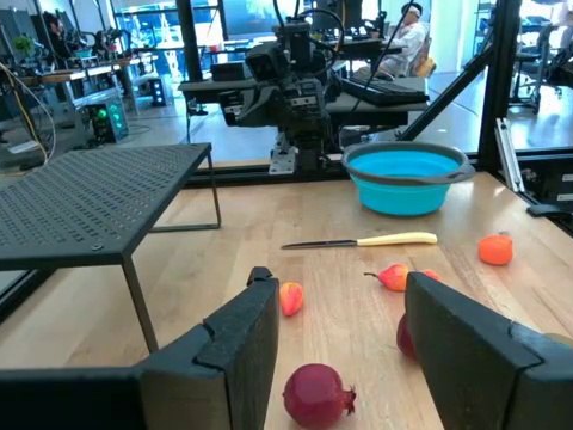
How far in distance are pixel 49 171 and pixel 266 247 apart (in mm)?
295

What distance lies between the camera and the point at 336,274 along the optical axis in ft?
1.574

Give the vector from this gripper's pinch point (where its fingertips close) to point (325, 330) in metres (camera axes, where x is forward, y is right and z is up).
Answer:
(0.282, 0.024, -0.097)

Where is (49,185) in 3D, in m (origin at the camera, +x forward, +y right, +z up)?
(0.449, -0.268, 0.033)

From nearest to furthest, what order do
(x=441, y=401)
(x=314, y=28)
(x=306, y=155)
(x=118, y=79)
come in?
(x=441, y=401) → (x=314, y=28) → (x=306, y=155) → (x=118, y=79)

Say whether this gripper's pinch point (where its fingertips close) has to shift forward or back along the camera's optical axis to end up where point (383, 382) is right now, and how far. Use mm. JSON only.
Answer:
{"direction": "forward", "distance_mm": 218}

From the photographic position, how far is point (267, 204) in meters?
0.695

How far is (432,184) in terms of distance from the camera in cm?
55.1

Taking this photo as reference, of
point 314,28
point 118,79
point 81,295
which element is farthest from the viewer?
point 118,79

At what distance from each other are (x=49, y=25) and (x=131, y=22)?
0.920m

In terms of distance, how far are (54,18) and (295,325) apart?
474.6 cm

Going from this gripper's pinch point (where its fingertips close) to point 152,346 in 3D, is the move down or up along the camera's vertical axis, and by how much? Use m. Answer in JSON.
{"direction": "down", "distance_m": 0.097}

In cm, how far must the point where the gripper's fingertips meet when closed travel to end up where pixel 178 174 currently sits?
37.1

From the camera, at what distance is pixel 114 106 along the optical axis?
4.357 meters

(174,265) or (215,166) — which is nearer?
(174,265)

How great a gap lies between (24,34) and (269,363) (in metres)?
4.795

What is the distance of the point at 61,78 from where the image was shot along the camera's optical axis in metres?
3.737

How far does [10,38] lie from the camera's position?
3.663 meters

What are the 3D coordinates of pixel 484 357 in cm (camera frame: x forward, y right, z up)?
(6.5, 3.5, -2.5)

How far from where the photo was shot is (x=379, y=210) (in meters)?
0.618

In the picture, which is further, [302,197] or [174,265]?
[302,197]

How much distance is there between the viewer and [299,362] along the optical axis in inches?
14.04

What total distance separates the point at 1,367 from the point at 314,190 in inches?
20.46

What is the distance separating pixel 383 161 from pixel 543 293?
0.355 metres

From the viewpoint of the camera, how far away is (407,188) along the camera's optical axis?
1.846 ft

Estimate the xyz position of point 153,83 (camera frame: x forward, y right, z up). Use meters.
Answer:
(4.998, -1.687, 1.677)

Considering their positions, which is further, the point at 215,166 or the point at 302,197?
the point at 215,166
